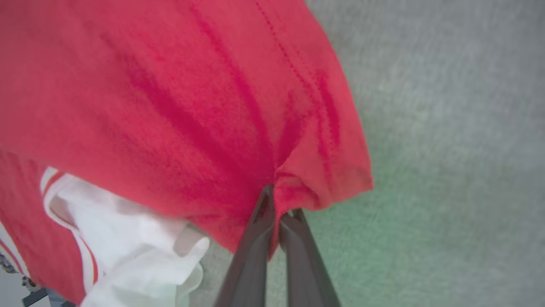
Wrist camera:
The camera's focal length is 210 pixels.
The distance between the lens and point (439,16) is 88 millimeters.
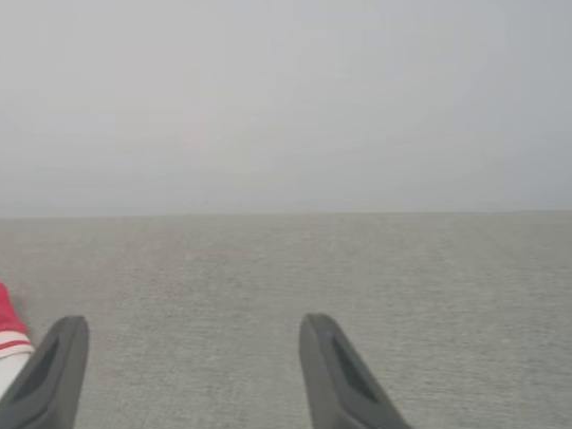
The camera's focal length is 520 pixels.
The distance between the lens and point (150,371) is 254 millimeters.
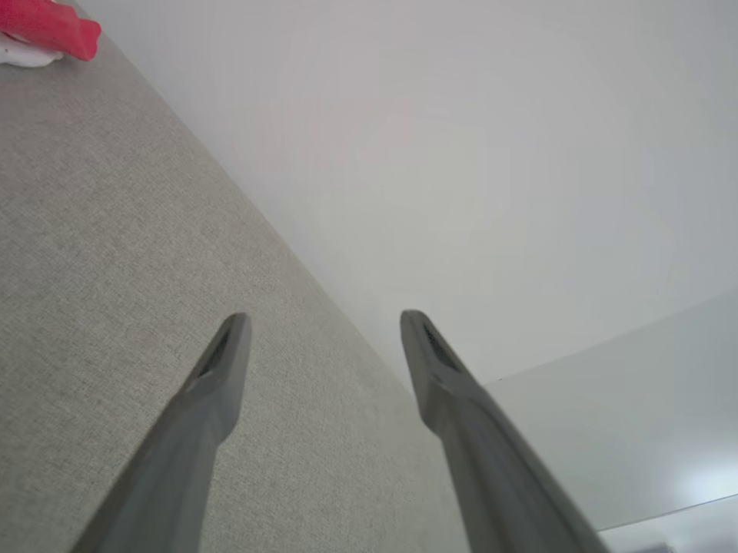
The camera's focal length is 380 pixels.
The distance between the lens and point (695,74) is 500 millimeters.
